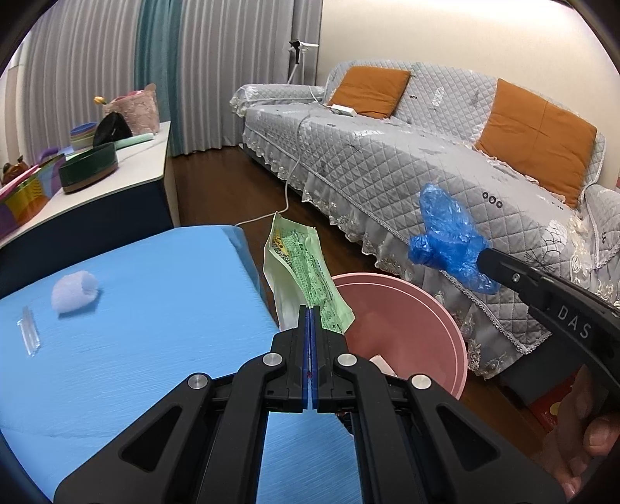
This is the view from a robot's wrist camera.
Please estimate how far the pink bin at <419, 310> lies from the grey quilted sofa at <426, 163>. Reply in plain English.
I'd say 34.4 cm.
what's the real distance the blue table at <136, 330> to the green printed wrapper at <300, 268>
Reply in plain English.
Roughly 21.4 cm in a straight line.
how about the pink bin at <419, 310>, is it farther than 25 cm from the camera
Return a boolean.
True
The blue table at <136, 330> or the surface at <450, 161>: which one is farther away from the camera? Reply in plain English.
The surface at <450, 161> is further away.
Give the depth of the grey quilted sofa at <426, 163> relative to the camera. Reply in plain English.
It's 48.0 cm away.
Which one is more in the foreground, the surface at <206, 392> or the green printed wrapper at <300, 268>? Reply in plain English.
The surface at <206, 392>.
